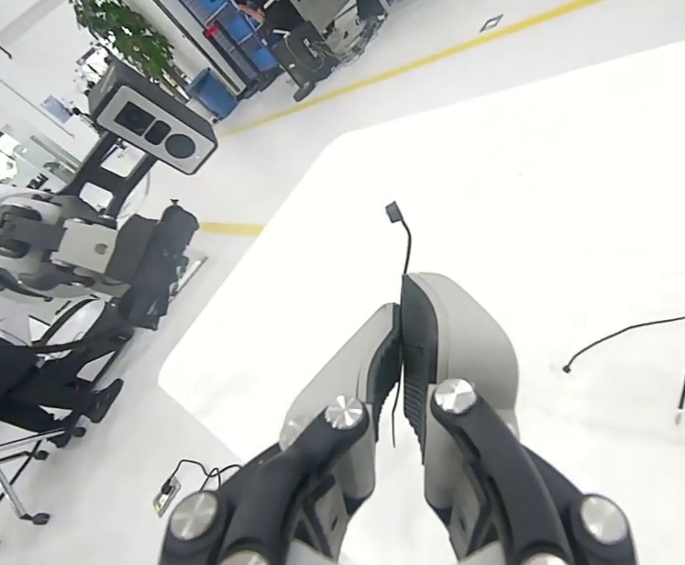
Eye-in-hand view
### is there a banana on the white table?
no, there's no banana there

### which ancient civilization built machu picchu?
machu picchu was built by the inca in the 15th century.

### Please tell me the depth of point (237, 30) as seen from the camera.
441.1 cm

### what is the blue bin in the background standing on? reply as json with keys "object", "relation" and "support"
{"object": "blue bin", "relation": "on", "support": "floor"}

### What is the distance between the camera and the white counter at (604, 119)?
39.9 cm

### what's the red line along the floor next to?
the line on the floor is yellow, not red

